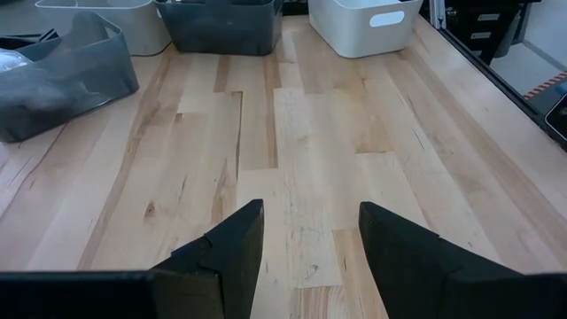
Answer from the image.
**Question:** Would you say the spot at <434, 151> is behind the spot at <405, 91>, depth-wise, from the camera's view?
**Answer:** nope

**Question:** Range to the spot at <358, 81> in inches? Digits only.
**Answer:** 16.7

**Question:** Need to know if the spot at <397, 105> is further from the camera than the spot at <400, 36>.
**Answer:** nope

